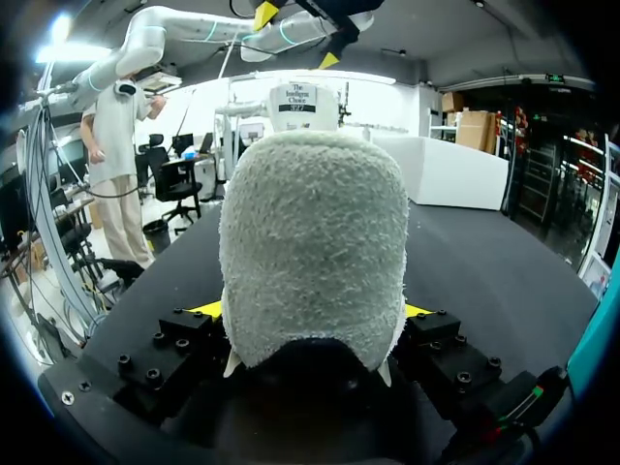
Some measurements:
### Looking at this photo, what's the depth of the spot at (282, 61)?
Approximately 11.0 ft

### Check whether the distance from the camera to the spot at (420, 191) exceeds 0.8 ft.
Yes

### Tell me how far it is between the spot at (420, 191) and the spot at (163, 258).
Approximately 1.5 ft

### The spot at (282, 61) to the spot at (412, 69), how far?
Approximately 10.0 ft

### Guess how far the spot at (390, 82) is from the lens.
Approximately 11.8 ft

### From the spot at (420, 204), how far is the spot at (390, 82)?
Approximately 16.1 ft

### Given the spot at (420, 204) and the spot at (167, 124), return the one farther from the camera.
The spot at (167, 124)

